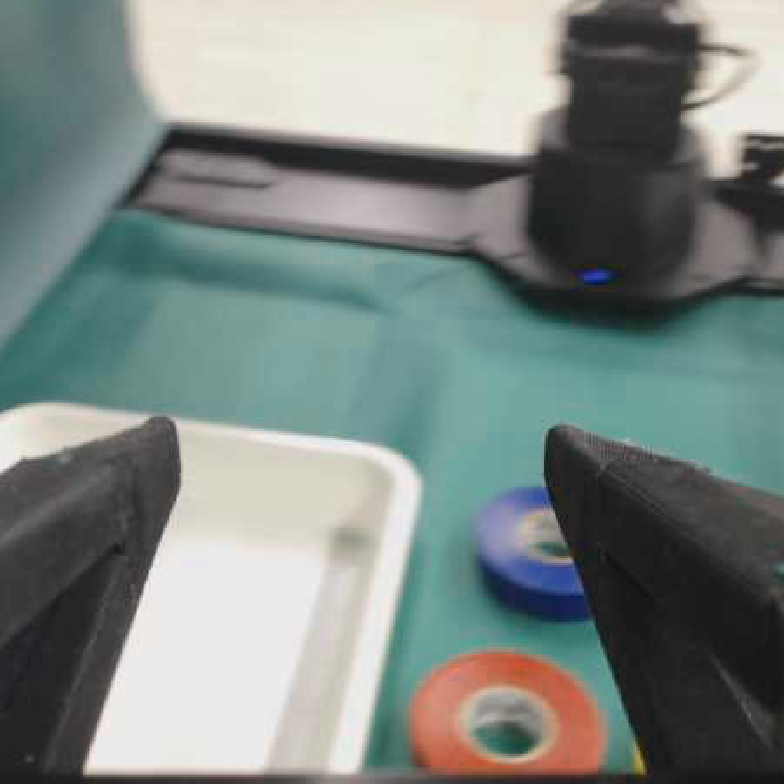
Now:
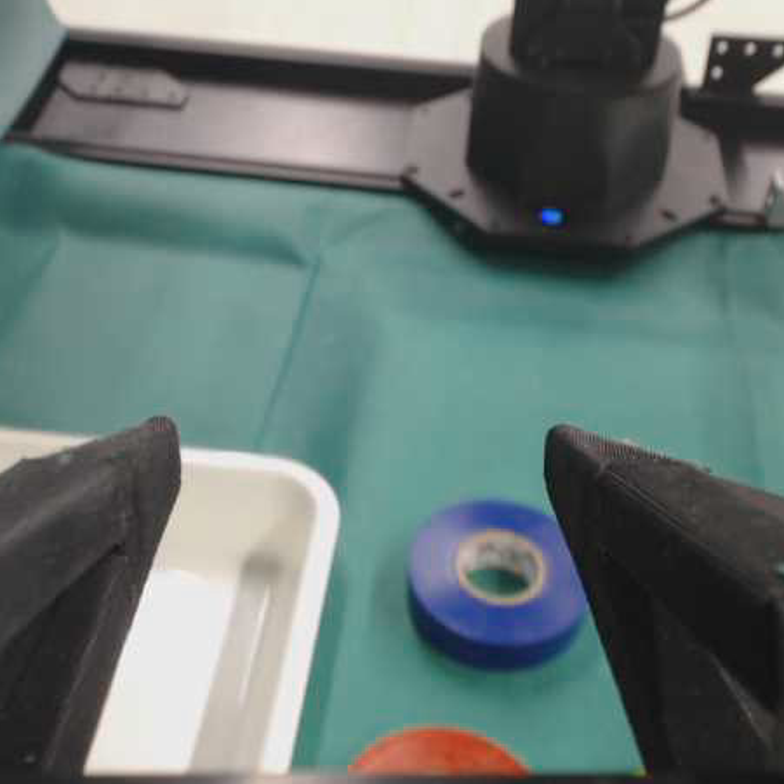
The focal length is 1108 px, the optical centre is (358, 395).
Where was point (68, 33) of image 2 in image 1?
[171, 126]
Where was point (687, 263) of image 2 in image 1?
[719, 318]
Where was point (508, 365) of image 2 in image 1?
[560, 392]
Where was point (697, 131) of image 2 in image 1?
[727, 210]
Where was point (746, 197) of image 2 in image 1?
[773, 266]
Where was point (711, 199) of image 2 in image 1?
[739, 266]
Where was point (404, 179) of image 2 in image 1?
[467, 244]
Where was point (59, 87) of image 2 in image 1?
[161, 169]
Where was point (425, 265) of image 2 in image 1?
[486, 313]
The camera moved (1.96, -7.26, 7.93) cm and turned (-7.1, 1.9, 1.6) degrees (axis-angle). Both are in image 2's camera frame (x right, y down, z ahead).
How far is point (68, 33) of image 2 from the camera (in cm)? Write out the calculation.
Same point in image 1: (171, 126)
Lens distortion: small
With the camera's turn undone = (171, 126) rotated by (7.1, -1.9, -1.6) degrees = (115, -21)
Shift in y = -21 - 33 = -54 px
Pixels from centre = -21 - 395 = -416 px
Depth = (focal length × move down - pixels from centre × move ahead) / shift = (1108 × (-7.26) - (-416) × 7.93) / (-54) = (-8044.08 - (-3298.88)) / (-54) = -4745.2 / (-54) = 87.9 cm
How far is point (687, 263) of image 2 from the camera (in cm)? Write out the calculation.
Same point in image 1: (719, 318)
Lens distortion: small
With the camera's turn undone = (719, 318) rotated by (7.1, -1.9, -1.6) degrees = (680, 170)
Shift in y = 170 - 263 = -93 px
Pixels from centre = 170 - 395 = -225 px
Depth = (focal length × move down - pixels from centre × move ahead) / shift = (1108 × (-7.26) - (-225) × 7.93) / (-93) = (-8044.08 - (-1784.25)) / (-93) = -6259.83 / (-93) = 67.3 cm
